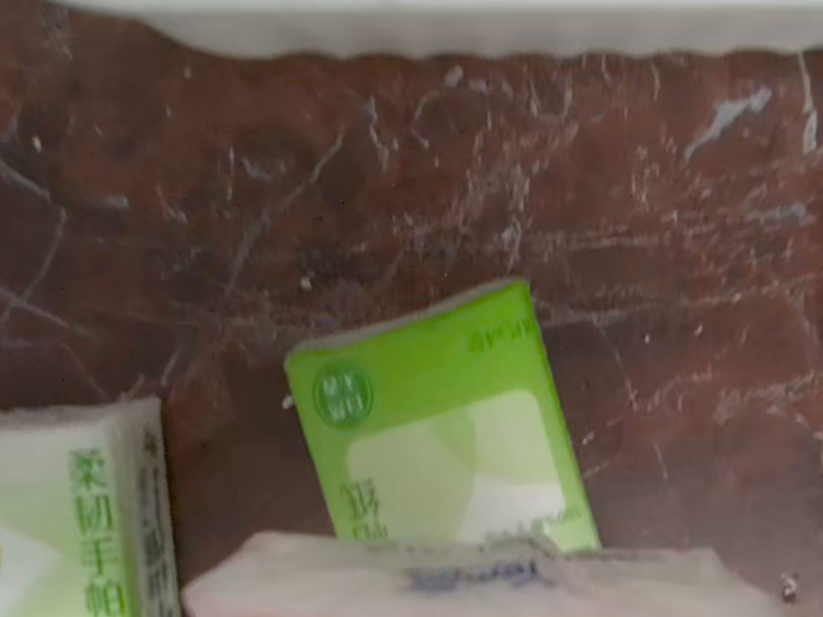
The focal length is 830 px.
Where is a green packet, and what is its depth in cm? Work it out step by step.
Pixel: (430, 410)
Edge pixels: (320, 478), (560, 411)
Span in pixels = sqrt((560 - 320)^2 + (478 - 411)^2) = 249 px
Real span ≈ 4.9 cm
Distance from the camera = focal length * real span / span in pixels = 830 * 4.9 / 249 = 16.3 cm
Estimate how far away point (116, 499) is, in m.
0.165
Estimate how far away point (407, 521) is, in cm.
16.5
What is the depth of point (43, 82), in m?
0.184
